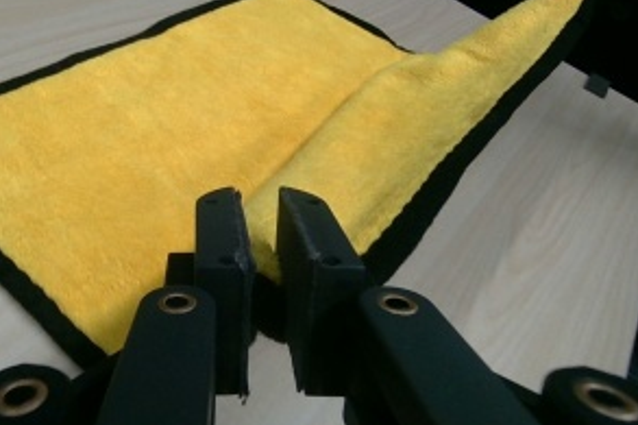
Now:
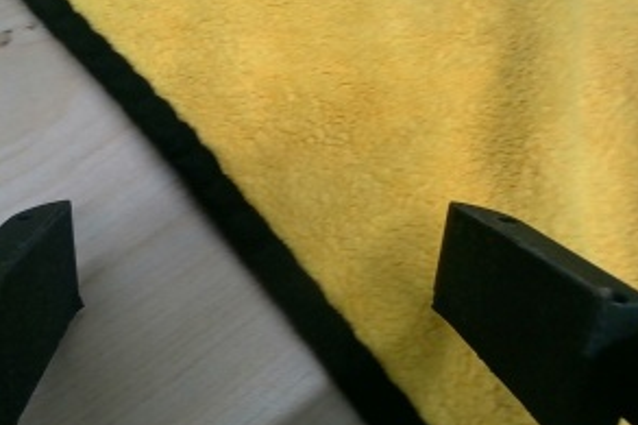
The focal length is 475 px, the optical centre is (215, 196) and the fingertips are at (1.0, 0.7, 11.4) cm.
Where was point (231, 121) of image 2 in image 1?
[65, 280]
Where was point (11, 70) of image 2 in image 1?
out of view
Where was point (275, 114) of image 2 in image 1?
[94, 272]
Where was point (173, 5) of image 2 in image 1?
[27, 207]
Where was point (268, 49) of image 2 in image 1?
[91, 230]
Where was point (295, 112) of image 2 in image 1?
[107, 269]
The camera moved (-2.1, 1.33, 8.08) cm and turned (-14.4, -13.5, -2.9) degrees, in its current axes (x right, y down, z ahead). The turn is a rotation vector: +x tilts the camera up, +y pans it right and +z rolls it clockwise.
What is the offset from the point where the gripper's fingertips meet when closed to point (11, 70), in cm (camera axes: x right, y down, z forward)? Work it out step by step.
In image 1: out of view, so can't triangulate
Estimated depth ~ 12.9 cm
Right of the camera = (x - centre x) * depth / focal length = (11 - 215) * 12.9 / 475 = -5.5 cm
Down from the camera = (y - centre y) * depth / focal length = (70 - 196) * 12.9 / 475 = -3.4 cm
From the fingertips = (right, down, depth) - fingertips = (-5.5, -3.4, 12.9) - (1.0, 0.7, 11.4) = (-6.5, -4.1, 1.5) cm
Would the fingertips close on that exact spot? no
